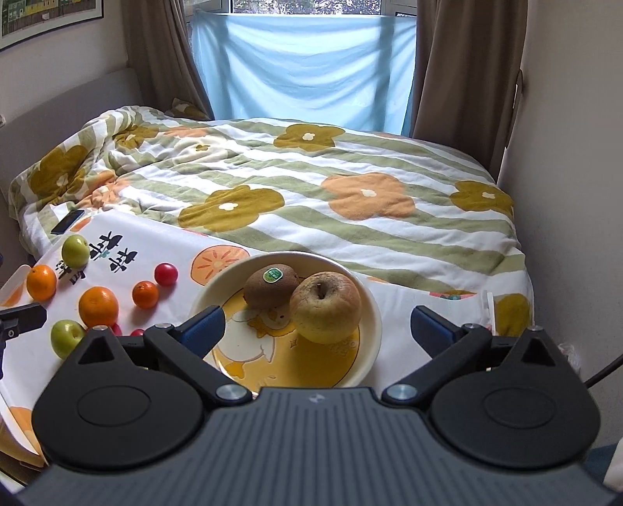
### Find the true width of the wrinkled apple at (325, 304).
roughly 68 millimetres

### depth from camera for the kiwi at (271, 285)
roughly 309 millimetres

### Ignore everything else; how wide is the kiwi at (271, 285)?
roughly 46 millimetres

### Whats the length of the kiwi at (271, 285)
roughly 65 millimetres

### What's the z-distance of the wrinkled apple at (325, 304) from the camera?
roughly 260 millimetres

### The red tomato at (165, 274) and the green apple at (74, 252): distance?
roughly 188 millimetres

### How far is the red tomato at (165, 274) from where the picture was taken?
roughly 343 millimetres

